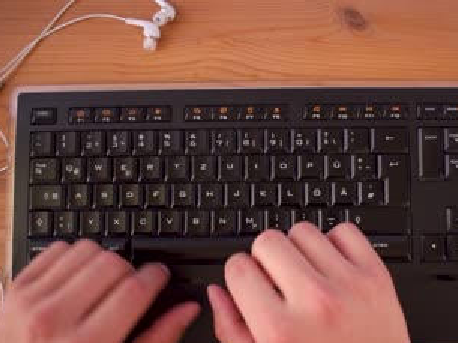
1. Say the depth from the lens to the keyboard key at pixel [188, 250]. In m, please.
I'd say 0.580 m.
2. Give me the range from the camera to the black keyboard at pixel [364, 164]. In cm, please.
Somewhere near 59.2 cm.
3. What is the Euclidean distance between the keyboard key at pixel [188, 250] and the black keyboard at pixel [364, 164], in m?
Roughly 0.147 m in a straight line.
